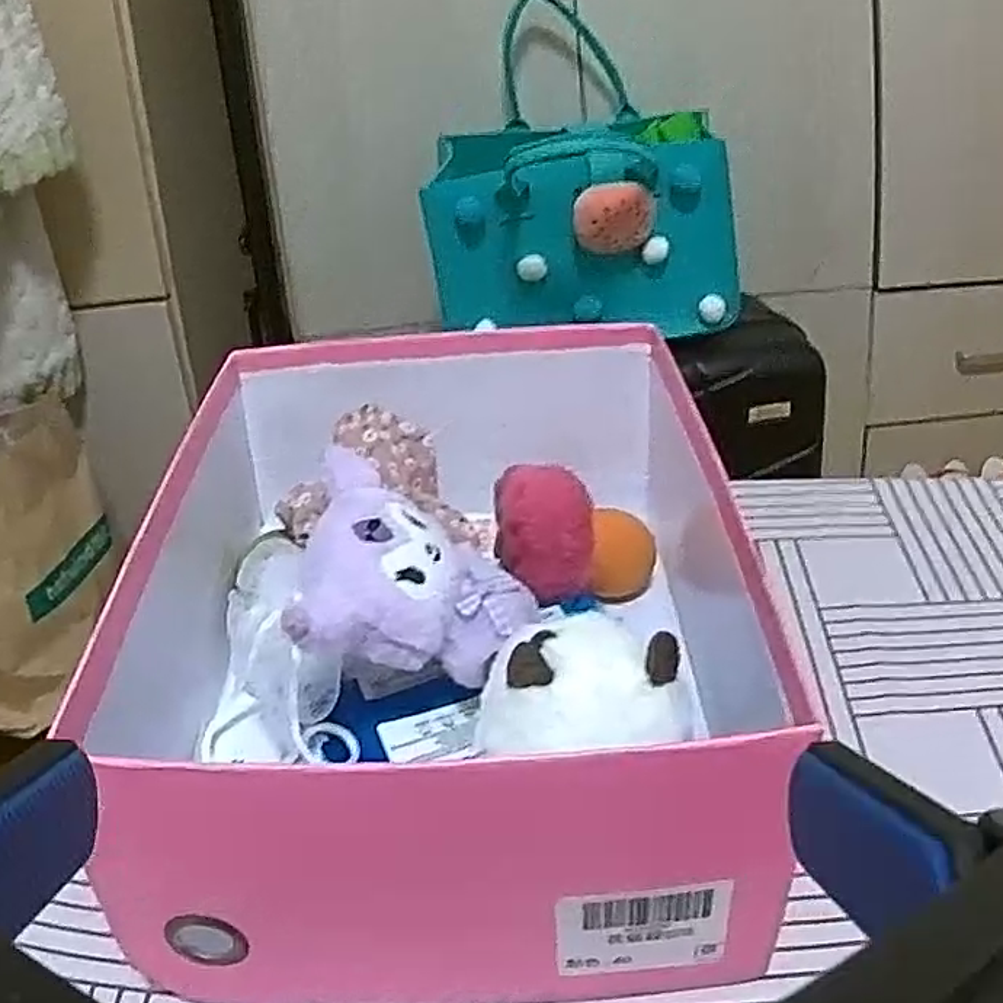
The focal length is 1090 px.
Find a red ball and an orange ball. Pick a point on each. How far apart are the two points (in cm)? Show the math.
Red ball: pixel (544, 509), depth ~ 44.2 cm
Orange ball: pixel (624, 554), depth ~ 46.9 cm
Gap across the image ~ 4.3 cm
Depth gap = 46.9 - 44.2 = 2.7 cm
Distance = sqrt(gap across the image**2 + depth gap**2) = sqrt(4.3**2 + 2.7**2) = 5.1 cm
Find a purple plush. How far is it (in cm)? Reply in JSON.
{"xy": [390, 593], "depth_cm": 36.6}
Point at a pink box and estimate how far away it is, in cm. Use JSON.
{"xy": [374, 883], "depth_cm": 27.2}
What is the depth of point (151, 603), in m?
0.358
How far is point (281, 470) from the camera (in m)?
0.526
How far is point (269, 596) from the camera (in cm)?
41.4
